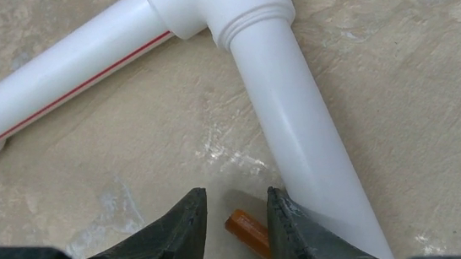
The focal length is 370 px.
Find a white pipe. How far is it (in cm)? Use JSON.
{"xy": [125, 30], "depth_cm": 15.9}
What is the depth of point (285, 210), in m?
0.11
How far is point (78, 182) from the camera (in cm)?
19.0
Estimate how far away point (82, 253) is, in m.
0.18
